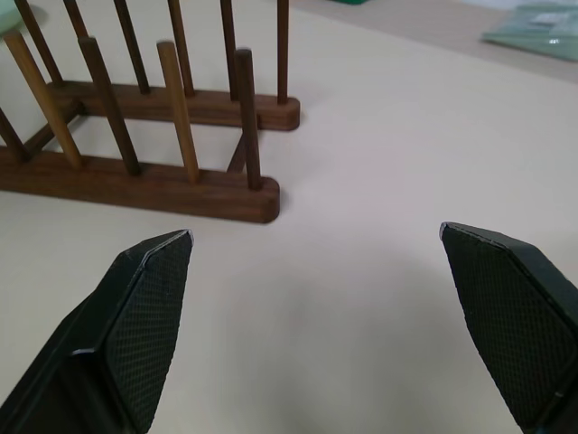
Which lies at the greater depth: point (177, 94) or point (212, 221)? point (212, 221)
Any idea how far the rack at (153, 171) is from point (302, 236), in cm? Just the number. 10.4
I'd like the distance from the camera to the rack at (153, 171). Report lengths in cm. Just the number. 22.6
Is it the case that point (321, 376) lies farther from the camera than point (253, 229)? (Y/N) N.
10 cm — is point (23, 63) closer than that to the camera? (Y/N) N.
